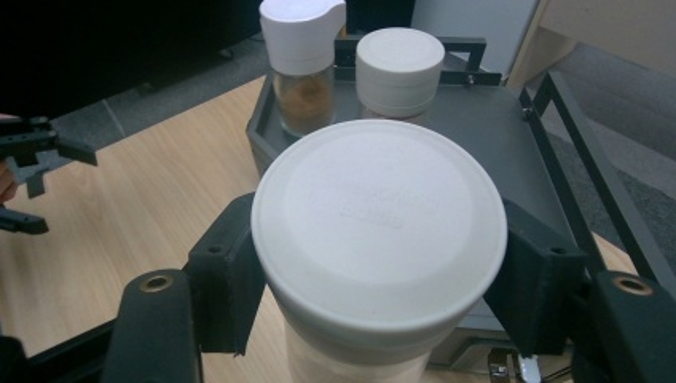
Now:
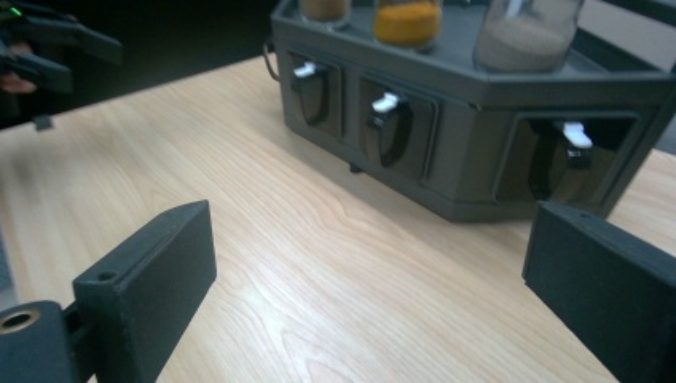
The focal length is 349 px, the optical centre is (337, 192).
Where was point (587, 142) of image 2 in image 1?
out of view
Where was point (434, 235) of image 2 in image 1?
out of view
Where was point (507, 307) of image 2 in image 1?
out of view
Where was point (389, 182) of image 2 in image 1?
hidden
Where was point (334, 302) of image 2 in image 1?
out of view
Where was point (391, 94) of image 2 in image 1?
hidden
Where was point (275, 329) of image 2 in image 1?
out of view
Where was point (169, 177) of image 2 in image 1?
hidden
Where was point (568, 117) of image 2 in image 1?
out of view
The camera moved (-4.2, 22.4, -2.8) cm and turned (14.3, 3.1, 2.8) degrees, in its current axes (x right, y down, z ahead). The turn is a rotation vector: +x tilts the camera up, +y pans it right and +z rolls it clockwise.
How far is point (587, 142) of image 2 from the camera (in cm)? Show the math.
In image 1: out of view, so can't triangulate
Estimated depth ~ 22.3 cm
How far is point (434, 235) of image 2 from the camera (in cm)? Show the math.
In image 1: out of view, so can't triangulate
Estimated depth ~ 29.8 cm
